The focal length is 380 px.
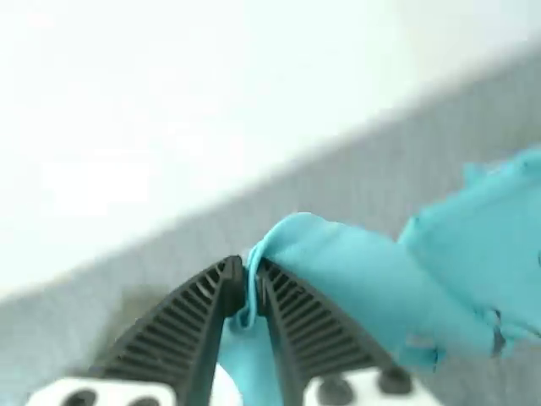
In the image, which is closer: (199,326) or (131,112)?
(199,326)

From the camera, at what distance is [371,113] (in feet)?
1.820

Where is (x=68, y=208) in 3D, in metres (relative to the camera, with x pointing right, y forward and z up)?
(-0.284, 0.544, -0.006)

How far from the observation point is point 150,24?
0.411 meters

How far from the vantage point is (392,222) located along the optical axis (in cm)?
43.8

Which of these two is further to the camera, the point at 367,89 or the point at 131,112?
the point at 367,89

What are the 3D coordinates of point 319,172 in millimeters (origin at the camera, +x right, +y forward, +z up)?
(68, 520, 44)

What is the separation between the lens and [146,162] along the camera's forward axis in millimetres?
529

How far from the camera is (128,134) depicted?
49.2cm

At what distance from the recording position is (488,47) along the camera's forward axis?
21.83 inches

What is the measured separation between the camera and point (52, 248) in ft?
1.915

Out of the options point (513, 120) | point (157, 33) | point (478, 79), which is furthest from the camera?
point (478, 79)

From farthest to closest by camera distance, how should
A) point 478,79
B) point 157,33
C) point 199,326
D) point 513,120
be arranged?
point 478,79 → point 513,120 → point 157,33 → point 199,326

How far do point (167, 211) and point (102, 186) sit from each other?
9.5 centimetres

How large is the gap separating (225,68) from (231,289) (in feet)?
1.316

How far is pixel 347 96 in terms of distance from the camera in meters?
0.547

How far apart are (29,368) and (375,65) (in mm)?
601

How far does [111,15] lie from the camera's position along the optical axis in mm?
394

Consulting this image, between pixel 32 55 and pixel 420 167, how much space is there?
17.83 inches

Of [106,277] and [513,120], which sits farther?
[106,277]

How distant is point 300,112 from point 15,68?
0.343 m

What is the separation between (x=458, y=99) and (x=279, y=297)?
502 millimetres

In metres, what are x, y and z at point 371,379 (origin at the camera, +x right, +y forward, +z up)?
(0.020, 0.074, -0.034)
